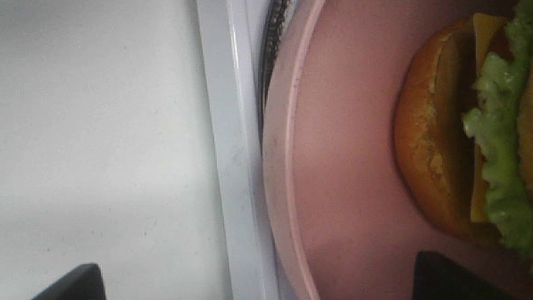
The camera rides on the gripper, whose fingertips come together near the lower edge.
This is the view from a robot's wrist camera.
Q: vertical distance from gripper axis to the burger located at (458, 157) (tool frame), in mm? Return JSON. Count down as positive.
A: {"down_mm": -12}
Q: Checking alignment with the burger located at (458, 157): does the arm go left or right? Return JSON.
A: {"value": "right"}
Q: i need the depth for the burger located at (458, 157)
Use mm. Return JSON.
A: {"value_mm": 184}
